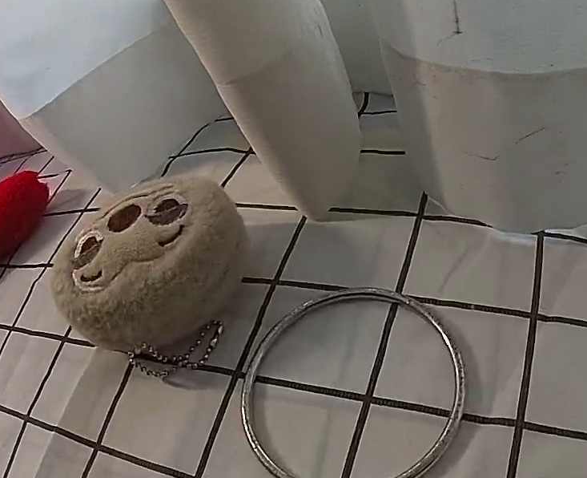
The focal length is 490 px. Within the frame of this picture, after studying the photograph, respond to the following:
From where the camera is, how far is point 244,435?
14.9cm

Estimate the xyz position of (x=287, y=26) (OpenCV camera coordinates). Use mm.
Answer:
(-5, -73, 159)

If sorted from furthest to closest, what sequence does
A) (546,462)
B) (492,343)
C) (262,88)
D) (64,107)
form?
(64,107)
(262,88)
(492,343)
(546,462)

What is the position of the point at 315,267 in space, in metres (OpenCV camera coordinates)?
(0.009, 0.011, 0.189)

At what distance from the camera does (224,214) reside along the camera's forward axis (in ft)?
0.57

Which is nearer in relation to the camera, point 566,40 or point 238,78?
point 566,40

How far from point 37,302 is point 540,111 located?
237 millimetres

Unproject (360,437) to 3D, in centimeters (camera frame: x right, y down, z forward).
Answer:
(1.9, 5.8, 13.7)

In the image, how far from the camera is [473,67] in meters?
0.13

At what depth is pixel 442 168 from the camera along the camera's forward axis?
0.567 ft

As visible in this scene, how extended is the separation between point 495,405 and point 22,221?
0.27m

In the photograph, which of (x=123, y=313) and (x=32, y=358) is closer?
(x=123, y=313)

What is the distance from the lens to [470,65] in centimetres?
13.0

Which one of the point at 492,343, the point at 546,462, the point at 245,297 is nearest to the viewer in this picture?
the point at 546,462

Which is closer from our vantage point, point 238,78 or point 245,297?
point 238,78

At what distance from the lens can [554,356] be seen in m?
0.14

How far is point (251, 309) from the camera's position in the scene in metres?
0.18

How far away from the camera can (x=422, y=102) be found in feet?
0.51

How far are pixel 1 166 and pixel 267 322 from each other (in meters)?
0.36

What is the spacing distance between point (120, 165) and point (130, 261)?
0.12 metres

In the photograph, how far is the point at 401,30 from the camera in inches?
5.59

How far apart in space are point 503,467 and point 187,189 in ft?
0.47

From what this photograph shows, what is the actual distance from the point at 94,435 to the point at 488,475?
0.14 metres
